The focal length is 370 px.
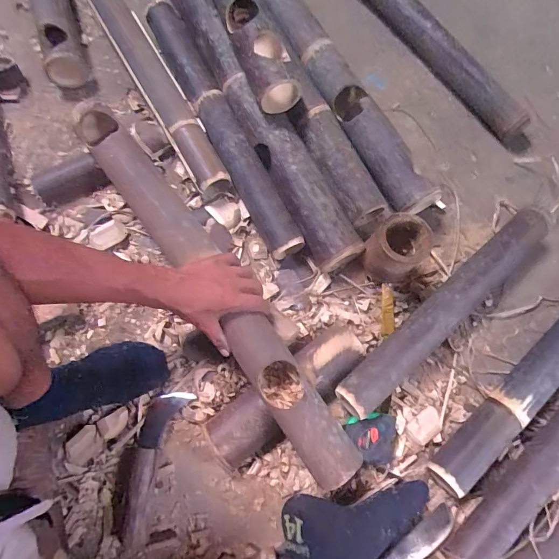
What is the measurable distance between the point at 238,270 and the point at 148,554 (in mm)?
439

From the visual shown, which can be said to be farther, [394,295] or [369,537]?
[394,295]

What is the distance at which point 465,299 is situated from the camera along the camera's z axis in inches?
23.38

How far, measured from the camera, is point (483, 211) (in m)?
0.71

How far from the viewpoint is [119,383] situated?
0.60 m

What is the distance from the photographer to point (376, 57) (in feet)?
2.51

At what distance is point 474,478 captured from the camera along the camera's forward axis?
54.2 centimetres

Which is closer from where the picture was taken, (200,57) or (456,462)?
(456,462)

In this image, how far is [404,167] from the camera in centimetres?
63.4

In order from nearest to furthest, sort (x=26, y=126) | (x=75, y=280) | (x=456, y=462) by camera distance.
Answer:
1. (x=75, y=280)
2. (x=456, y=462)
3. (x=26, y=126)

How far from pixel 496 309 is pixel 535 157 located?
12.57 inches

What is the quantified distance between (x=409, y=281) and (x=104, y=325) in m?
0.55

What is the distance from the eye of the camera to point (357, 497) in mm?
572

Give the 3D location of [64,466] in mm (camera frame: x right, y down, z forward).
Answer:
(-327, 285, 567)

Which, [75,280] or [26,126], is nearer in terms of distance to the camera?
[75,280]

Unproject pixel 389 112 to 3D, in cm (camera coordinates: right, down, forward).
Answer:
(23.0, -34.9, 77.7)

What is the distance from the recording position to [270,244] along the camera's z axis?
0.68m

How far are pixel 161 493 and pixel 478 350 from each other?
1.897 ft

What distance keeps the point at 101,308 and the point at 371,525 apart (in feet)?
1.76

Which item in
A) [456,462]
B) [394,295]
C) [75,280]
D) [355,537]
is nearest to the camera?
[75,280]

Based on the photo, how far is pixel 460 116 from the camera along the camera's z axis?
0.76 metres

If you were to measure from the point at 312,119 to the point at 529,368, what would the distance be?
0.56 m

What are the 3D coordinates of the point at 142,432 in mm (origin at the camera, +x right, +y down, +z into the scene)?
(-215, 241, 586)
